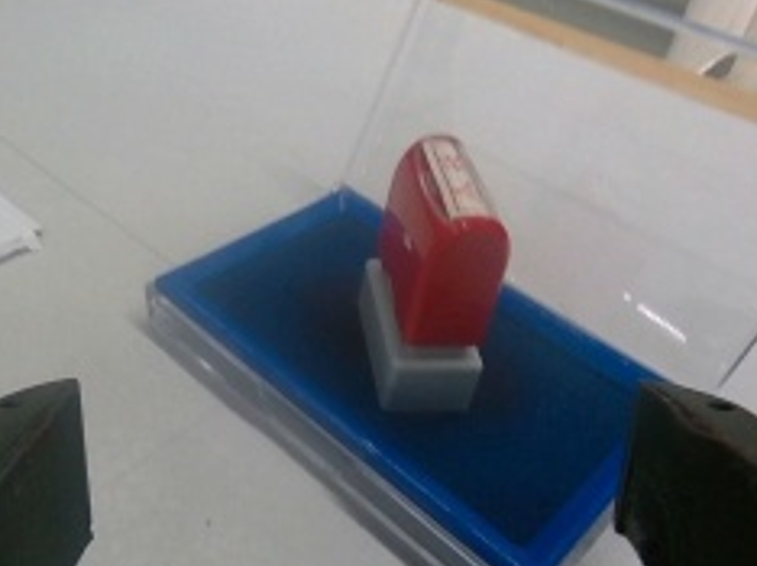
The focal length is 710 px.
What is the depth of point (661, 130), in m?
0.197
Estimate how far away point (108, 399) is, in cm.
19.6
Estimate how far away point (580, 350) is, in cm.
20.1
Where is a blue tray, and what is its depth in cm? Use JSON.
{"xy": [506, 470], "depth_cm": 17.1}
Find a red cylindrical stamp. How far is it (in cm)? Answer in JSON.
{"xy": [444, 244], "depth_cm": 14.8}
